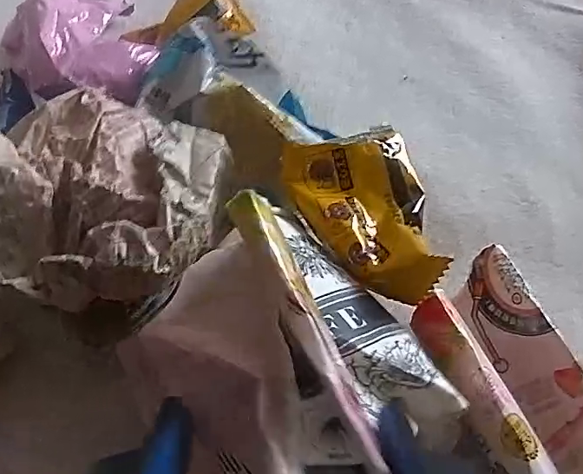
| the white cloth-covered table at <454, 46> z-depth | 27.9 centimetres. |
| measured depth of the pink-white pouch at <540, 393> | 14.8 centimetres. |
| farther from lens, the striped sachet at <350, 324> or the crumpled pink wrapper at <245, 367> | The striped sachet. |
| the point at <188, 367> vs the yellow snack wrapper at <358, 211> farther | The yellow snack wrapper at <358, 211>. |
